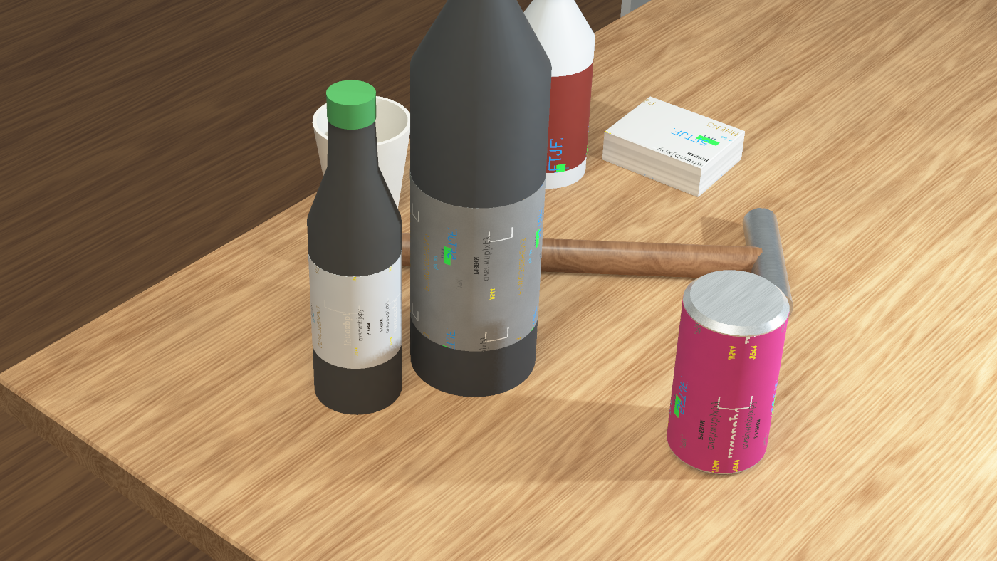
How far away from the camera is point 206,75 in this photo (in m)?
2.777

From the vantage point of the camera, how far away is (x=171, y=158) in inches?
101.31

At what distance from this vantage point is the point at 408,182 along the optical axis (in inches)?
53.80

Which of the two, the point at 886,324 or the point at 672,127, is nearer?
the point at 886,324

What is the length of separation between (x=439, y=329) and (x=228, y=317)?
17.9 centimetres

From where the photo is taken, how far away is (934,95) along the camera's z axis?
4.938 feet

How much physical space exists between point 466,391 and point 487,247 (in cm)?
12.1

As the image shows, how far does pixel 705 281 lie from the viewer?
1064 mm

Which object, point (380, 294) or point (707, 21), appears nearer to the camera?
point (380, 294)

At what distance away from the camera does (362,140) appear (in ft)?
3.376

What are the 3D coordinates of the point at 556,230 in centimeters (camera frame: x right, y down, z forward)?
(4.5, -3.9, 131.9)

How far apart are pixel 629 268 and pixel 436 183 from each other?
0.803 ft

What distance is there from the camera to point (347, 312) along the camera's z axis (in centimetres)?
108.5

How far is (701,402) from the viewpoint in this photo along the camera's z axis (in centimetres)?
106.6

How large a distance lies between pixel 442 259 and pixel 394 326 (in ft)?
0.187

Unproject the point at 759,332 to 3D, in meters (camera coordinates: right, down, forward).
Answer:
(0.158, 0.031, 1.029)

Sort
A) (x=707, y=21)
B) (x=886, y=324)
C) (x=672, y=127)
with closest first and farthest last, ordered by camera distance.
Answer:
(x=886, y=324)
(x=672, y=127)
(x=707, y=21)
